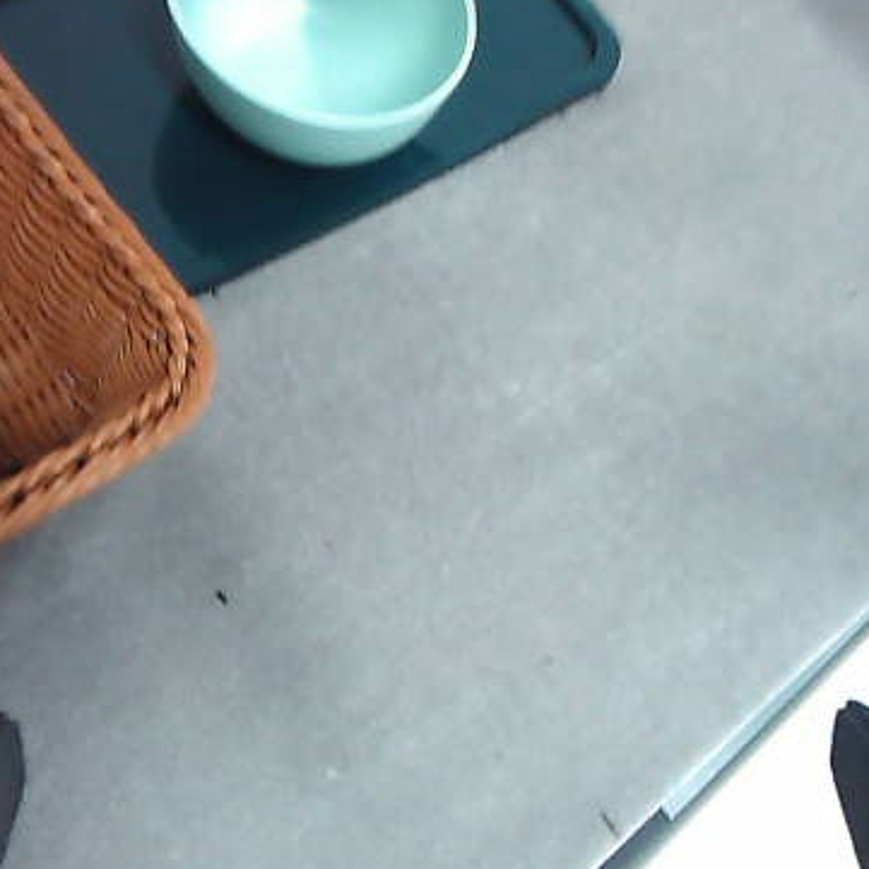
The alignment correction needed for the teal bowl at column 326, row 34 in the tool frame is 5 cm left and 8 cm up.
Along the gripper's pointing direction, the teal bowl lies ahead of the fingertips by 42 cm.
